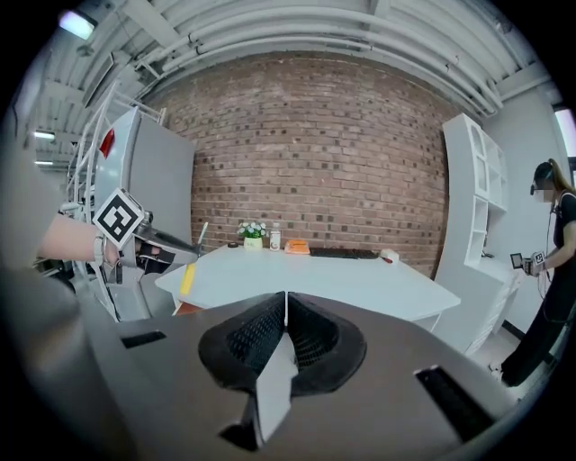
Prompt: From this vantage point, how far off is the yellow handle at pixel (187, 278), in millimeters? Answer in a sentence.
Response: The depth of the yellow handle at pixel (187, 278) is 226 mm.

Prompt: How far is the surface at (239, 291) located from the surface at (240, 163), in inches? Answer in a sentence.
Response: The vector from the surface at (239, 291) to the surface at (240, 163) has a length of 33.3 in.

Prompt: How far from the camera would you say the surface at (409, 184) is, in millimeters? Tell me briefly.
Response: The depth of the surface at (409, 184) is 800 mm.

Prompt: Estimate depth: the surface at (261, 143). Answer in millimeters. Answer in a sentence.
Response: The estimated depth of the surface at (261, 143) from the camera is 867 mm.

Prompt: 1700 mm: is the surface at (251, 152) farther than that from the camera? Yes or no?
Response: No.

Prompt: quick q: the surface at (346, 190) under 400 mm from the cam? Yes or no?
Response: No.

